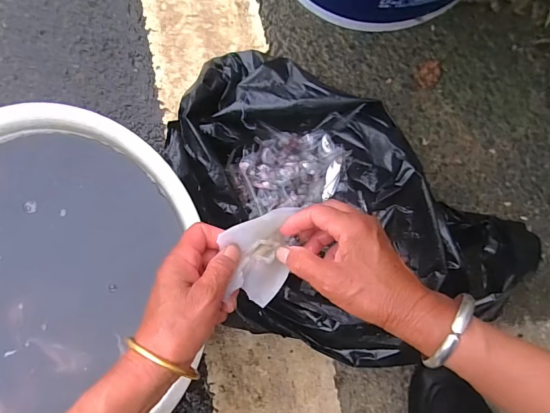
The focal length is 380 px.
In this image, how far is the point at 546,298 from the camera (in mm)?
462

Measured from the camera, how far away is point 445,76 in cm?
48.2

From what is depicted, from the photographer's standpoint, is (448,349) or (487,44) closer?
(448,349)

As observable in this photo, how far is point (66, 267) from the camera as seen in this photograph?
0.38m

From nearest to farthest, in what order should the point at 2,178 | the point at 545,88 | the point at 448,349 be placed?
the point at 448,349, the point at 2,178, the point at 545,88

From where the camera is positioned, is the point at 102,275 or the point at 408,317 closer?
the point at 408,317

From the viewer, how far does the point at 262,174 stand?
1.455 ft

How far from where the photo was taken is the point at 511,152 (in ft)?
1.55

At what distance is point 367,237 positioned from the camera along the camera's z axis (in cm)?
29.1

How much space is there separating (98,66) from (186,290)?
37.2 cm

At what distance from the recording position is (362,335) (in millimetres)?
370

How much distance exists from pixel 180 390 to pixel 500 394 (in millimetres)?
251

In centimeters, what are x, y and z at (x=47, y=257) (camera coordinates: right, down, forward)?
(-24.0, 5.4, 37.9)

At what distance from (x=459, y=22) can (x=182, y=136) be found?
359mm

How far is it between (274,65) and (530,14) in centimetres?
31.5

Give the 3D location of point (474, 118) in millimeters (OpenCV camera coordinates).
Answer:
(237, -105, 480)

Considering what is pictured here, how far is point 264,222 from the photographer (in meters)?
0.33

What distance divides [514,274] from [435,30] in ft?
0.99

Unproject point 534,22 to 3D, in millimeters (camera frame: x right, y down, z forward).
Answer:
(303, -217, 480)

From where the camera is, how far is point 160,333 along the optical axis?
0.833ft

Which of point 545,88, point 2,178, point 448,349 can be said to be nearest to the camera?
point 448,349

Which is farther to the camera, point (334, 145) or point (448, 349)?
point (334, 145)

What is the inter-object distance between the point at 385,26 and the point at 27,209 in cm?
46.7
